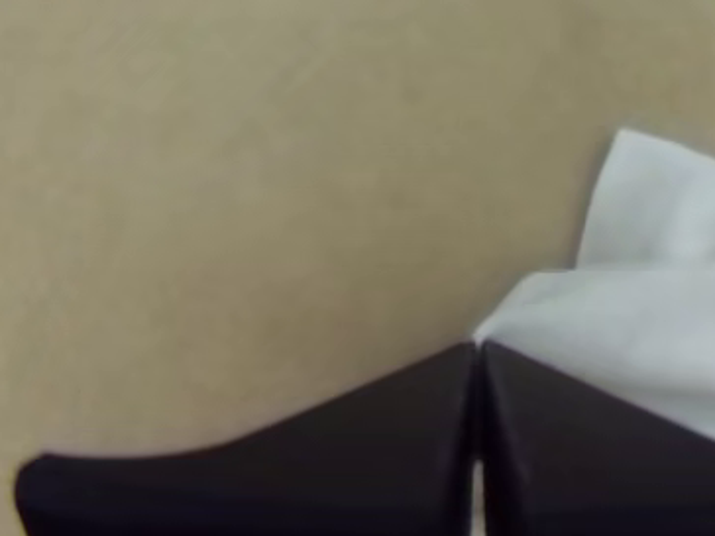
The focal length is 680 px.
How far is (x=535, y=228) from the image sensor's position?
0.156 meters

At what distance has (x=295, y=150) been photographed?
0.546ft

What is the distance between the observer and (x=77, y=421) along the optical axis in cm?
15.6

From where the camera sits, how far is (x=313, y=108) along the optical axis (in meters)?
0.169

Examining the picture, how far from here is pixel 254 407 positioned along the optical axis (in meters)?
0.153

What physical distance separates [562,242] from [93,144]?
125 mm

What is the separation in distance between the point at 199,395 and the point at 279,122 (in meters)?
0.070

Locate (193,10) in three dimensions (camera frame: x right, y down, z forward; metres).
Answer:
(-0.049, -0.071, 0.180)

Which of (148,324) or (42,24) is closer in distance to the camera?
(148,324)

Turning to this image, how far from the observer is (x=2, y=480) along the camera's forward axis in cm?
15.4

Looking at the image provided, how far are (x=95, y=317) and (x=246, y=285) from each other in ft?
0.134

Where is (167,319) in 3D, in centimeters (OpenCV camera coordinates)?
(-4.6, 1.3, 16.0)

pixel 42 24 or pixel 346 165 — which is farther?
pixel 42 24

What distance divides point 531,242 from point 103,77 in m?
0.125

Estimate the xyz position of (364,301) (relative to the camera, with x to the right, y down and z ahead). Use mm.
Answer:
(1, 8, 156)

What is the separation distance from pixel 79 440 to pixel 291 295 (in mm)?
66

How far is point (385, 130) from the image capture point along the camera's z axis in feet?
0.542

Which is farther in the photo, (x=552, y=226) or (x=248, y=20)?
(x=248, y=20)

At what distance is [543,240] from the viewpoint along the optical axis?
155 mm

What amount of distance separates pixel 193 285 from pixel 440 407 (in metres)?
0.103

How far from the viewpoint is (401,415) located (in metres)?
0.067
